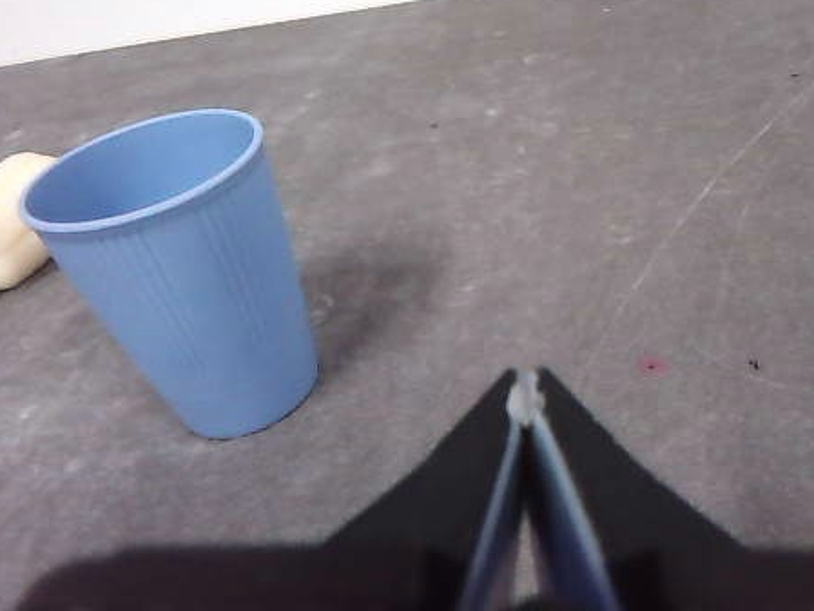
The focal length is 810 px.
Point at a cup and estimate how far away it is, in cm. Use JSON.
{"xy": [178, 272], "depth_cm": 25.3}
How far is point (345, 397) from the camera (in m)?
0.319
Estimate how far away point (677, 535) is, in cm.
8.1
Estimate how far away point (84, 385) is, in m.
0.357
